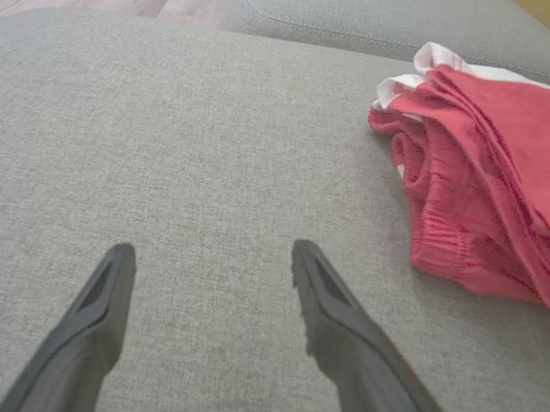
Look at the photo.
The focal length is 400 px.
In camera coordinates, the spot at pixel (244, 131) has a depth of 242 mm.
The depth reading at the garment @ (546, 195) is 171 mm.
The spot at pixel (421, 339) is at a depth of 168 mm.
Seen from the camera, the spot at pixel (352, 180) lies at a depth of 229 mm.
